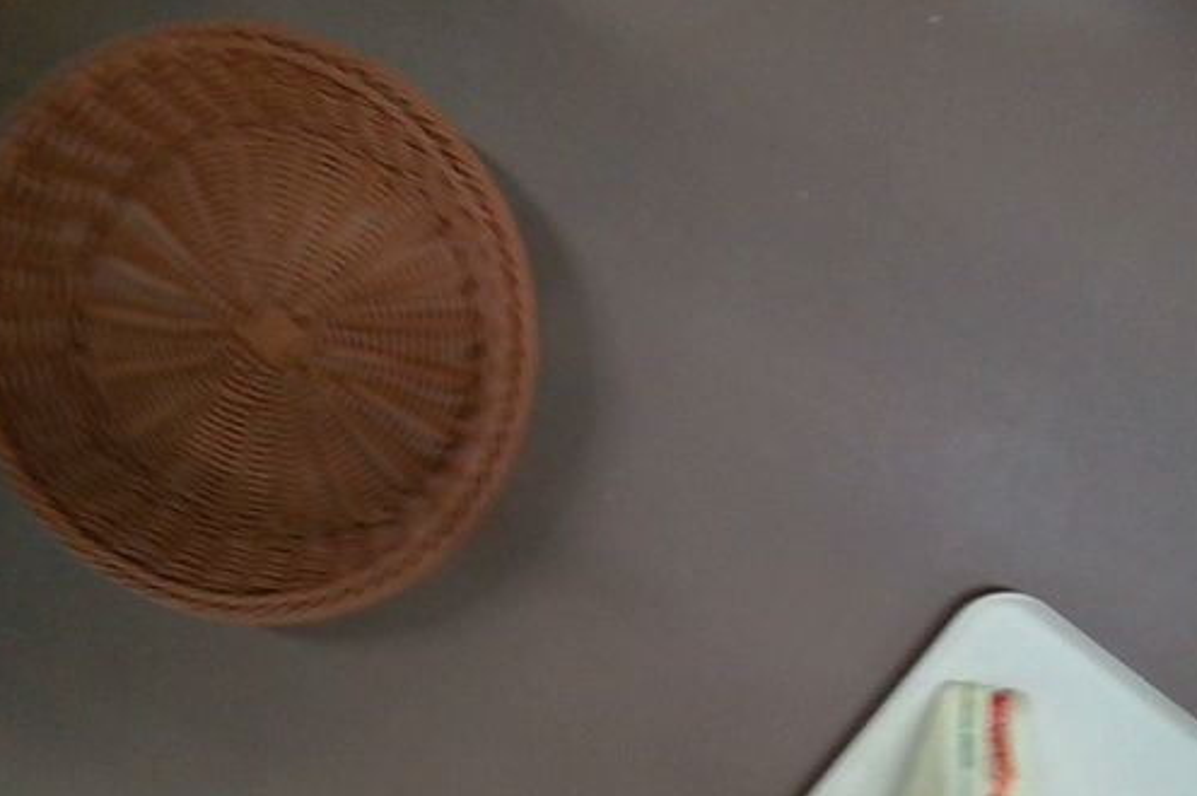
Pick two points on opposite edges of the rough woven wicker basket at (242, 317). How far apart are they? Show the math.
True span: about 28.5 cm
Opposite edges: (116, 577), (372, 65)
Apparent span = sqrt((372 - 116)^2 + (577 - 65)^2) = 572 px
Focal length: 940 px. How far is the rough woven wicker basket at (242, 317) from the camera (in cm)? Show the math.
Distance from the camera = focal length * true span / apparent span = 940 * 28.5 / 572 = 46.8 cm
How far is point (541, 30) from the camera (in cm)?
48.6
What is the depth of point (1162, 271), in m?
0.51
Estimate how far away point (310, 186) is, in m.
0.48
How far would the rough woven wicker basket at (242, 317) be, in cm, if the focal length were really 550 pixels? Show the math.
Distance from the camera = focal length * true span / apparent span = 550 * 28.5 / 572 = 27.4 cm
